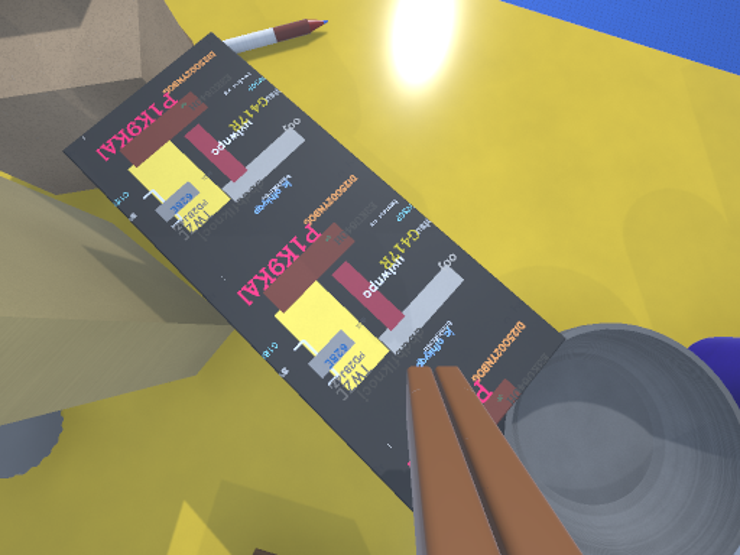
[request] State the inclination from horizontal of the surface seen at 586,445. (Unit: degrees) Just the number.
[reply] 0
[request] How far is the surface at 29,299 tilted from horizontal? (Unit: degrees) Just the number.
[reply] 90
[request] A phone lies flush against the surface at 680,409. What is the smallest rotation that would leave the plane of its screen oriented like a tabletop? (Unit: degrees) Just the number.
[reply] 48
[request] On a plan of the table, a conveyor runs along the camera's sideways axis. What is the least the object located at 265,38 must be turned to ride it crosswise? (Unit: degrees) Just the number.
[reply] 70
